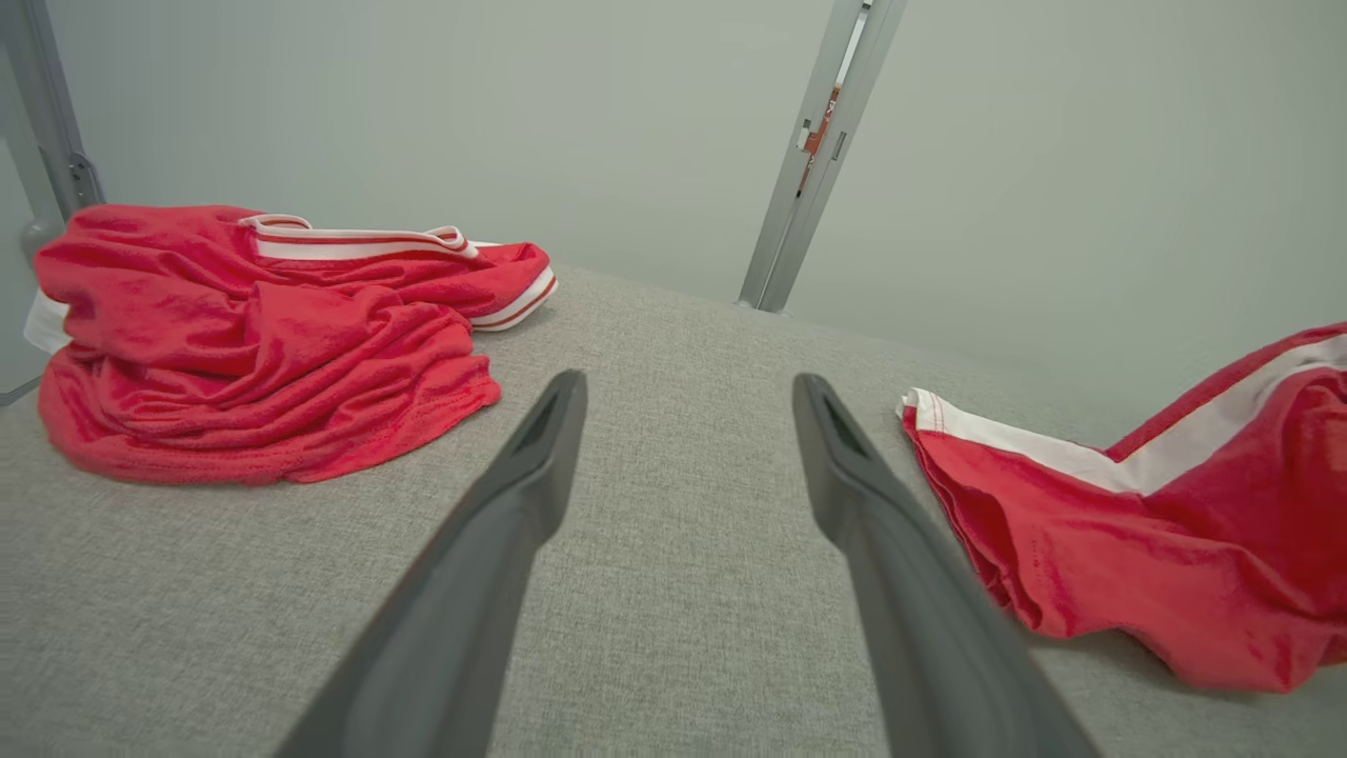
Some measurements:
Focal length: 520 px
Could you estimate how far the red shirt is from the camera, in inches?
8.5
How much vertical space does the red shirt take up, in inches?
2.0
